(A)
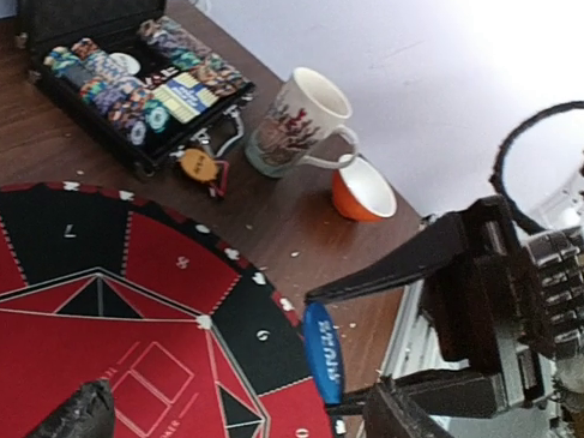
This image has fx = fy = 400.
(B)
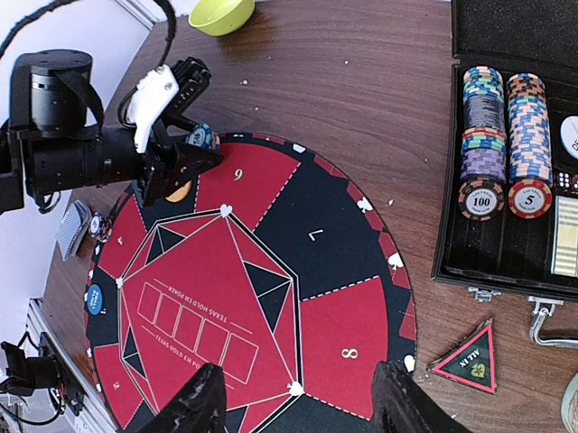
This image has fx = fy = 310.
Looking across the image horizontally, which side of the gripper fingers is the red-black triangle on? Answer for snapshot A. Left.
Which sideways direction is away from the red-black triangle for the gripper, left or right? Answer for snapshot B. Left.
